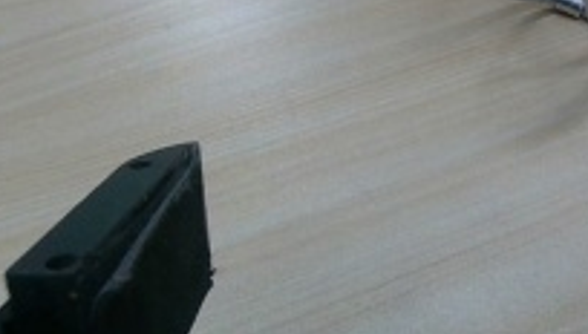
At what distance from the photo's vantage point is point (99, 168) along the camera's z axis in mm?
198

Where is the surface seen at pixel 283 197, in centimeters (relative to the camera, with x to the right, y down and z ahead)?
(-0.2, 0.8, 18.0)

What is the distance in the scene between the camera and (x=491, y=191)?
0.556ft

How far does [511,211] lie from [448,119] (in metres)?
0.038

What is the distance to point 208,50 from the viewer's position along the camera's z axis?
226 mm

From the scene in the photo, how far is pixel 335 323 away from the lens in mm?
153

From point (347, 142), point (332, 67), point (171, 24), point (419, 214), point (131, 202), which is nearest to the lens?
point (131, 202)

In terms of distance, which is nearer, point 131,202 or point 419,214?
point 131,202

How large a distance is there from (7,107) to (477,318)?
166 mm

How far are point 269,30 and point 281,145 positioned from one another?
2.22 inches

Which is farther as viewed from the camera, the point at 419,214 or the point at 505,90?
the point at 505,90

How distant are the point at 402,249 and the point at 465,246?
0.017 metres

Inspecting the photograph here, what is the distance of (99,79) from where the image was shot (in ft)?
0.737

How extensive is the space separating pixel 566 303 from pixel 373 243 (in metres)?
0.051

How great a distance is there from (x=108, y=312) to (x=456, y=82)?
0.503ft

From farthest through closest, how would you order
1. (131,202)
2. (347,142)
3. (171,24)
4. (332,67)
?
(171,24)
(332,67)
(347,142)
(131,202)

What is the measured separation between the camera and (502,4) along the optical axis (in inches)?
8.67

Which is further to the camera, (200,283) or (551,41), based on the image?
(551,41)

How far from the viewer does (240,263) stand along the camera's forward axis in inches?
6.62

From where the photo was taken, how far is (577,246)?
15.4 cm

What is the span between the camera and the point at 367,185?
17.8 centimetres

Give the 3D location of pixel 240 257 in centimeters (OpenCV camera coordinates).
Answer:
(-1.3, 2.4, 17.0)

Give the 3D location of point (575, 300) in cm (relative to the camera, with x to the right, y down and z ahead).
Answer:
(6.8, 3.3, 14.6)
